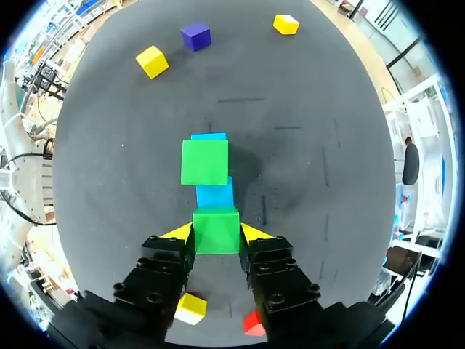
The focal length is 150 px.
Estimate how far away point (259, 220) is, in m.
0.150
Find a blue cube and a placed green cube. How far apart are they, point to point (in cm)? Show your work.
Blue cube: at (214, 194), depth ≈ 12.5 cm
Placed green cube: at (205, 161), depth ≈ 9.7 cm
Gap across the image ≈ 2.6 cm
Depth gap = 12.5 − 9.7 = 2.8 cm
Distance = √(gap across the image² + depth gap²) = √(2.6² + 2.8²) = 3.8 cm
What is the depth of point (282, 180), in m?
0.153
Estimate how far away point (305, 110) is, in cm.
15.8
